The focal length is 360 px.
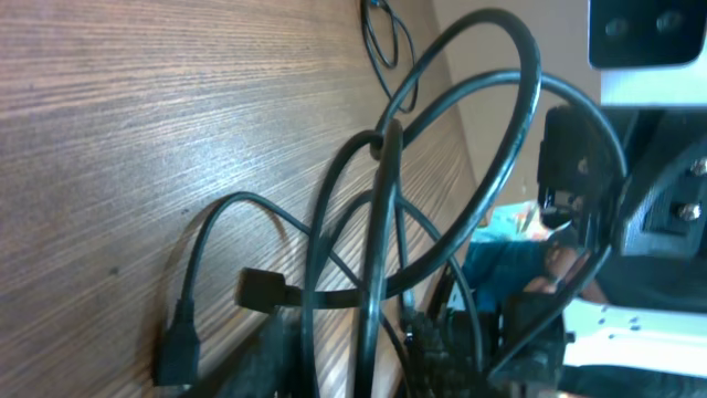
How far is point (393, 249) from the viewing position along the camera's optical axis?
1.442 ft

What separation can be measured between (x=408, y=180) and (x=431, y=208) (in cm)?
10.0

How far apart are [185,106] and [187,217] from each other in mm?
69

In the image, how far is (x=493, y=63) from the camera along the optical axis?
0.81 m

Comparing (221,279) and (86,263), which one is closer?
(86,263)

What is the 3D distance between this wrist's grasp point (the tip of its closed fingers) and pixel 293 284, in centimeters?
19.2

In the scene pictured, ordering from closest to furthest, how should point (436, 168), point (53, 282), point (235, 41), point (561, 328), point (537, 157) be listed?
point (53, 282), point (235, 41), point (561, 328), point (436, 168), point (537, 157)

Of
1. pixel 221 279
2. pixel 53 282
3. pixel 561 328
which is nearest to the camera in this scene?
pixel 53 282

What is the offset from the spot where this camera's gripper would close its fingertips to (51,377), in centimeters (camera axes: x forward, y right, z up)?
(5.1, -12.3, -3.9)

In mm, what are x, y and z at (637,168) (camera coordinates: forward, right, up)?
(135, 108, 12)

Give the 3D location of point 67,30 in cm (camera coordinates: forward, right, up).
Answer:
(17.1, -13.9, 8.2)

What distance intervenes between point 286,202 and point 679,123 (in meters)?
0.24

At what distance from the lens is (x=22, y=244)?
14.5 centimetres

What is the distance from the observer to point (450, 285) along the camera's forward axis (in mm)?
541

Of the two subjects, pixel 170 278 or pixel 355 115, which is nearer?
pixel 170 278

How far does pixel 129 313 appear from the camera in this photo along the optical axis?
6.87 inches

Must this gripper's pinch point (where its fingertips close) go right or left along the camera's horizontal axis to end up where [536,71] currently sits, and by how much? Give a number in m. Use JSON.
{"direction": "right", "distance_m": 0.055}

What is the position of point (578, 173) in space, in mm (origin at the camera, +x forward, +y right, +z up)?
(199, 125, 15)

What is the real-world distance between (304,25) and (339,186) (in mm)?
160

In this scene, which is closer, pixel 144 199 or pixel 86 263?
pixel 86 263

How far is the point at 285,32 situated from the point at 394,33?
29.0 centimetres

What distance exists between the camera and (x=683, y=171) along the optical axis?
0.15 meters

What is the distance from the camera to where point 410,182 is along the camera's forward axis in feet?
1.72

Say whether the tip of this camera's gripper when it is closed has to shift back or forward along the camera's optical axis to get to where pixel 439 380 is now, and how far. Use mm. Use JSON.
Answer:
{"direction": "back", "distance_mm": 27}

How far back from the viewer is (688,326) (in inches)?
14.40

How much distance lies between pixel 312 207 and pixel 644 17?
0.24m

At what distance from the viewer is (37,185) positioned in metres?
0.15
